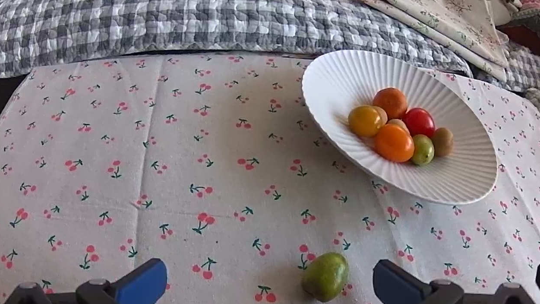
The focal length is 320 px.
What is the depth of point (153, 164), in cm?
25.4
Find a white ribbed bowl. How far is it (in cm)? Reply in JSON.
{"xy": [342, 80], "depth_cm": 32.2}
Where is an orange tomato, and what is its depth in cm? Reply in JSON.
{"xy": [394, 144], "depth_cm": 26.7}
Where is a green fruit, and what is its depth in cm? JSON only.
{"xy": [325, 277], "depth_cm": 19.4}
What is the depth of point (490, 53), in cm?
43.3
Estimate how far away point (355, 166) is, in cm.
28.3
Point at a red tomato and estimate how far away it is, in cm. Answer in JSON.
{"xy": [418, 121], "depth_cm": 29.2}
